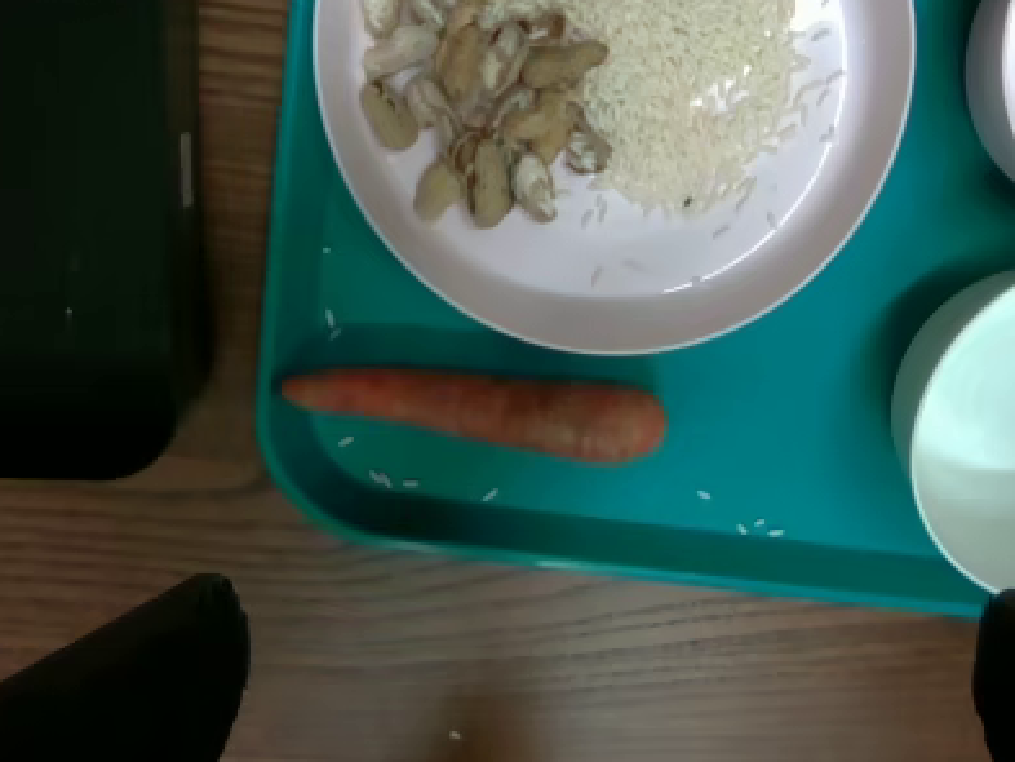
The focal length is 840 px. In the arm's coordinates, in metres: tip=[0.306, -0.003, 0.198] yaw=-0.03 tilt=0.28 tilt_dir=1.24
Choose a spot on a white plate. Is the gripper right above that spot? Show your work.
White plate: pixel (631, 285)
Where the gripper would land: (563, 320)
Error right in the picture ≈ 0.023 m
Error up in the picture ≈ 0.011 m
Picture right, in the arm's axes = (cos(yaw), sin(yaw)) = (cos(-0.03), sin(-0.03)) = (1.000, -0.030)
Picture up, in the arm's axes = (-sin(yaw), cos(yaw)) = (0.030, 1.000)
Move = error right × picture right + error up × picture up = 0.023 × (1.000, -0.030) + 0.011 × (0.030, 1.000) = (0.023, 0.010) m
Goal = tip + move = (0.306, -0.003) + (0.023, 0.010) = (0.329, 0.007) m
Distance to move = √(0.023² + 0.010²) = 0.025 m
Lined up (within 0.02 m)? 0.025 ≥ 0.02, so no
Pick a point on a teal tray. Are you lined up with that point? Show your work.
Teal tray: pixel (776, 391)
Where the gripper would land: (563, 320)
Error right in the picture ≈ 0.077 m
Error up in the picture ≈ -0.030 m
Picture right, in the arm's axes = (cos(yaw), sin(yaw)) = (cos(-0.03), sin(-0.03)) = (1.000, -0.030)
Picture up, in the arm's axes = (-sin(yaw), cos(yaw)) = (0.030, 1.000)
Move = error right × picture right + error up × picture up = 0.077 × (1.000, -0.030) + (-0.030) × (0.030, 1.000) = (0.076, -0.032) m
Goal = tip + move = (0.306, -0.003) + (0.076, -0.032) = (0.382, -0.035) m
Distance to move = √(0.076² + (-0.032)²) = 0.082 m
Lined up (within 0.02 m)? 0.082 ≥ 0.02, so no
